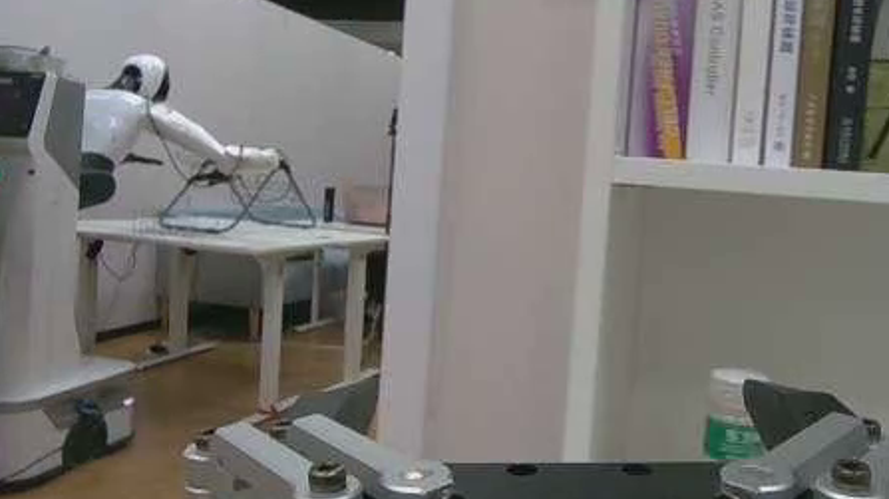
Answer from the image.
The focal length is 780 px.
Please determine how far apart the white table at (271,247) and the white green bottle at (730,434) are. 2726 mm
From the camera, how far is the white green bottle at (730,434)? 519 mm
